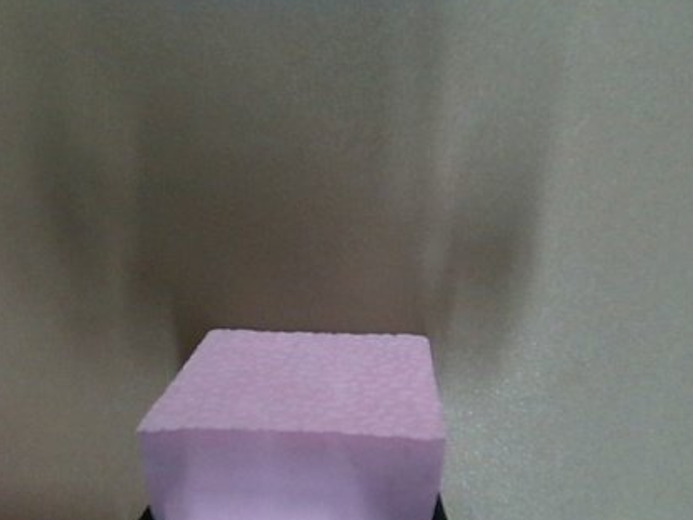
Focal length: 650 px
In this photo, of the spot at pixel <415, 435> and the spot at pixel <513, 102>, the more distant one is the spot at pixel <513, 102>.
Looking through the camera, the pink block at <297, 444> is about 11.5cm away.
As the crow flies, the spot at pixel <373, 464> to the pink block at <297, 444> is 1.4cm.
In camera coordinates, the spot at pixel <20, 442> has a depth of 19.0cm.
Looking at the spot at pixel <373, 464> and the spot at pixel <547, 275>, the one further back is the spot at pixel <547, 275>.
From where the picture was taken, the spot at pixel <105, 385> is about 18.4cm away.
